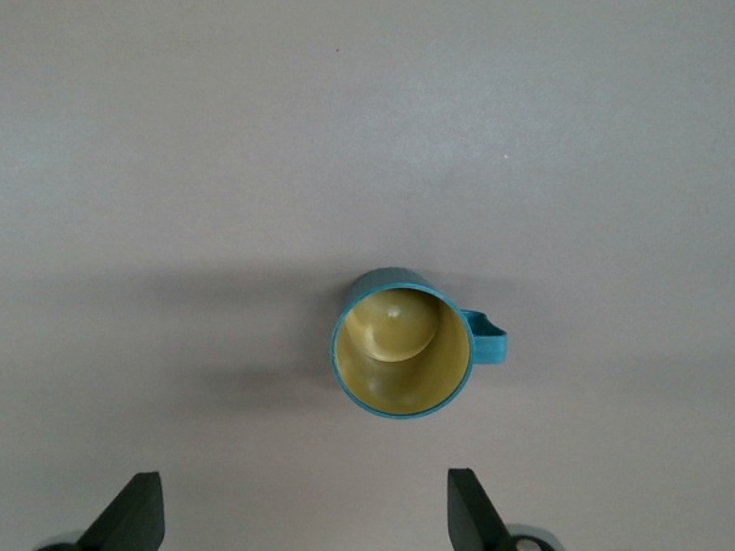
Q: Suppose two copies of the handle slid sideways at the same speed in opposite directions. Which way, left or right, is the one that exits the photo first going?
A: Right.
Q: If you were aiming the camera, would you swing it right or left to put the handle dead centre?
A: Right.
